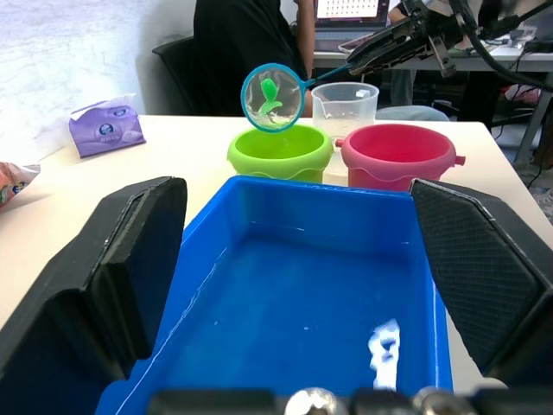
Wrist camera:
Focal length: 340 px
(1) Calculate the distance from the surface at column 134, row 220 to the surface at column 124, row 367. Roughly is fine.
Solution: 3 cm.
(2) Tell me: the surface at column 124, row 367 or the surface at column 245, row 348, which is nearer the camera?
Solution: The surface at column 124, row 367.
(3) which one is more distant the surface at column 283, row 284 or the surface at column 406, row 317
Solution: The surface at column 283, row 284.
(4) Depth check: which is nearer the camera, the surface at column 491, row 314 or the surface at column 249, row 309?
Solution: The surface at column 491, row 314.
(5) What's the distance from my viewpoint to the surface at column 134, row 220? Roughly is fine.
Solution: 7 cm.
(6) Let me check the distance from the surface at column 406, row 317 to the surface at column 283, row 284. Roughly is fine.
Solution: 10 cm.
